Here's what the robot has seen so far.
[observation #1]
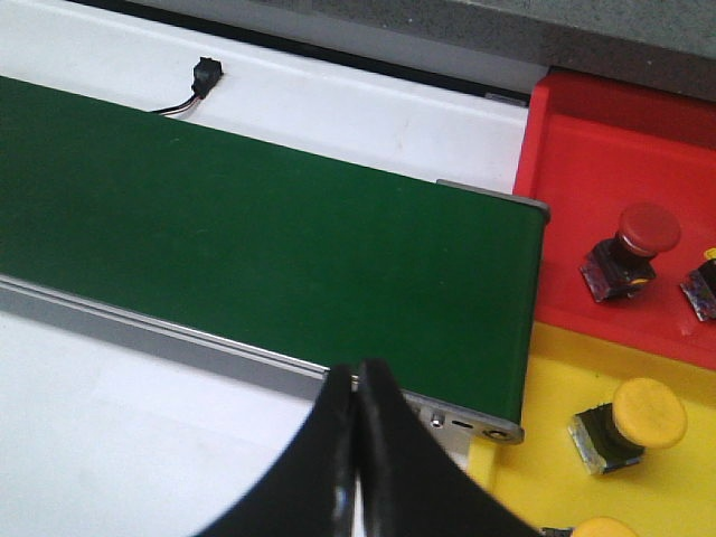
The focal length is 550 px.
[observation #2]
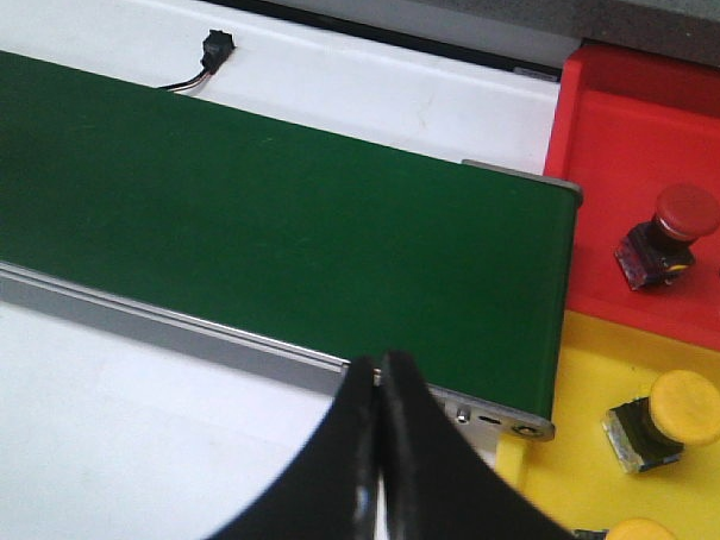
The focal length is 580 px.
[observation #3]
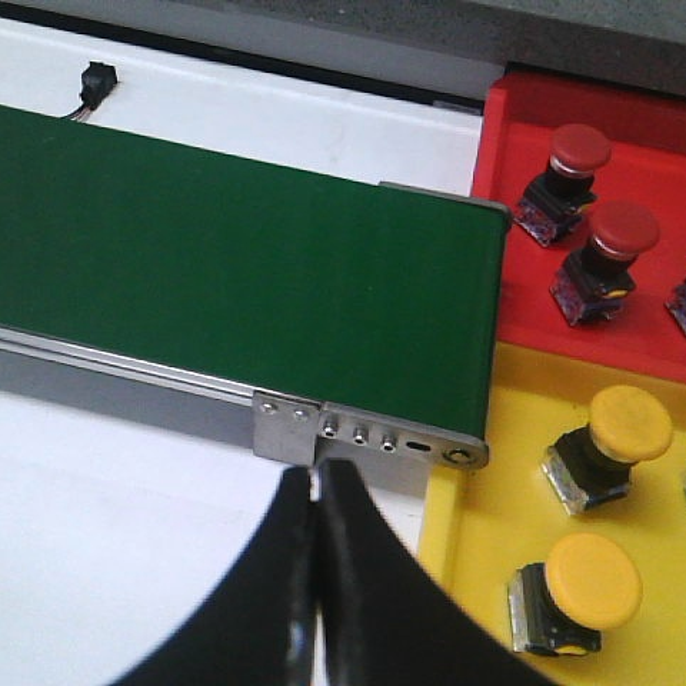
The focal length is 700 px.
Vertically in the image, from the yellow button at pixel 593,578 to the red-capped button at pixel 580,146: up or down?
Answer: Up.
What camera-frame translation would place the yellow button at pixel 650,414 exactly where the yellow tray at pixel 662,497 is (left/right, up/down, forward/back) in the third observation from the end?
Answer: Right 34 mm, then down 64 mm, then forward 48 mm.
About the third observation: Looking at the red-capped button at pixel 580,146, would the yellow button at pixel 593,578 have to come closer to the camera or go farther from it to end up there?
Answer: Farther.
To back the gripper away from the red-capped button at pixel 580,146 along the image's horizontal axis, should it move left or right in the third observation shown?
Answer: Left.
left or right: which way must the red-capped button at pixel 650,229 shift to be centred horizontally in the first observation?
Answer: Left.
